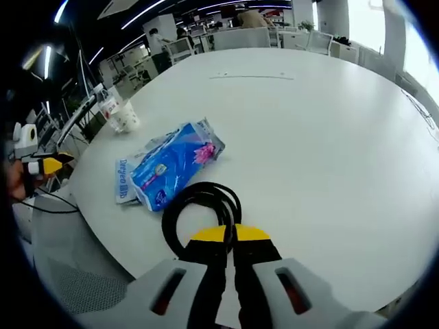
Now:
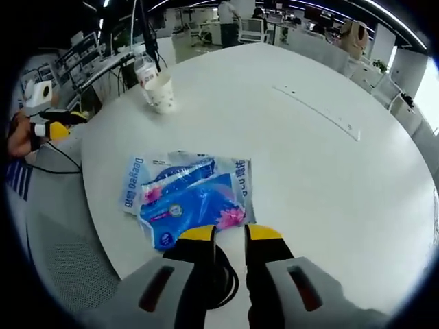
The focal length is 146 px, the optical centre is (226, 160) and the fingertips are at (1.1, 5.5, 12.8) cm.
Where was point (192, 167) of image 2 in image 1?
[164, 143]
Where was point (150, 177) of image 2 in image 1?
[135, 167]
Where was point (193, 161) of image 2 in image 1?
[164, 139]
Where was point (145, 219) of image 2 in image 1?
[138, 185]
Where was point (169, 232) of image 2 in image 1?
[161, 189]
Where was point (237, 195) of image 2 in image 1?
[203, 136]
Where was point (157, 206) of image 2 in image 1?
[145, 171]
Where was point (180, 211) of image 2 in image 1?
[165, 168]
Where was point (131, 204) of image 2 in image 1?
[126, 194]
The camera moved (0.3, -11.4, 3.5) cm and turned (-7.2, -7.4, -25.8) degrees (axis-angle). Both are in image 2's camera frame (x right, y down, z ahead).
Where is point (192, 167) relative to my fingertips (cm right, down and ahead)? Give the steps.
Match in image 1: (164, 143)
Lens distortion: small
Corrected for the turn = (164, 143) rotated by (7.2, 7.4, 25.8) degrees = (200, 104)
Disparity in y = 104 - 167 = -63 px
Pixels from centre = 104 - 160 = -56 px
Depth = (focal length · move down - pixels from centre · move ahead) / disparity = (146 · (-11.4) - (-56) · 3.5) / (-63) = (-1664.4 - (-196)) / (-63) = -1468.4 / (-63) = 23.3 cm
Right of the camera = (x - centre x) · depth / focal length = (192 - 226) · 23.3 / 146 = -5.4 cm
Down from the camera = (y - centre y) · depth / focal length = (167 - 160) · 23.3 / 146 = 1.1 cm
Offset = (right, down, depth) - fingertips = (-5.4, 1.1, 23.3) - (1.1, 5.5, 12.8) = (-6.5, -4.4, 10.5) cm
Between the fingers? no
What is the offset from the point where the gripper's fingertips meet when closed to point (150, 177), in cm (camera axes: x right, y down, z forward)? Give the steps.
Match in image 1: (135, 167)
Lens distortion: too large to triangulate
Depth by eye ≈ 21.8 cm
Right of the camera ≈ -12.6 cm
Down from the camera ≈ 2.8 cm
Offset = (right, down, depth) - fingertips = (-12.6, 2.8, 21.8) - (1.1, 5.5, 12.8) = (-13.7, -2.7, 9.0) cm
Between the fingers? no
